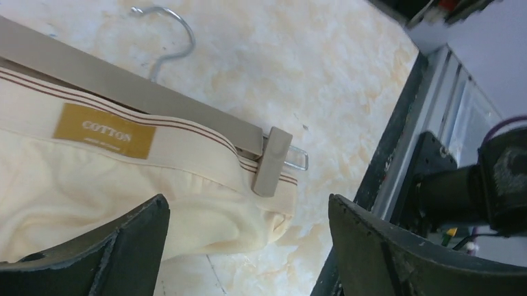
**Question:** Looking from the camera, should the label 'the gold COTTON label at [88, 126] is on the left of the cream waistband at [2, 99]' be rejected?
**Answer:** Yes.

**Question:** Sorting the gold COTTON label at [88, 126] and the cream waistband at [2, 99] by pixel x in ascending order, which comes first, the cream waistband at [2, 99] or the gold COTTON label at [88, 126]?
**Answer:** The cream waistband.

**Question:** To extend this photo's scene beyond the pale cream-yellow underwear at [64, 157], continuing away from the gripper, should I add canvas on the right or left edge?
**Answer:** Left.

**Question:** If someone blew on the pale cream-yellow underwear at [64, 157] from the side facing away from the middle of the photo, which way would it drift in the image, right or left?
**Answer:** Right.

